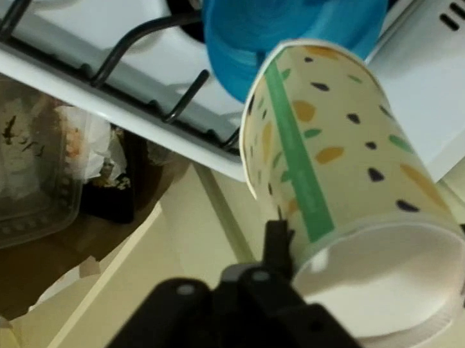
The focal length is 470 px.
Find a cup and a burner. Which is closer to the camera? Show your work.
Cup: at (337, 180), depth ~ 15.1 cm
Burner: at (177, 2), depth ~ 34.1 cm
Depths: 15.1 < 34.1
Closer to the camera: cup
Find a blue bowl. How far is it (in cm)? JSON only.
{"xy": [272, 5], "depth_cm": 31.8}
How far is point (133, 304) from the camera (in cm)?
92.9
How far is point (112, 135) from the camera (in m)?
0.57
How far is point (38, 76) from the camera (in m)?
0.31
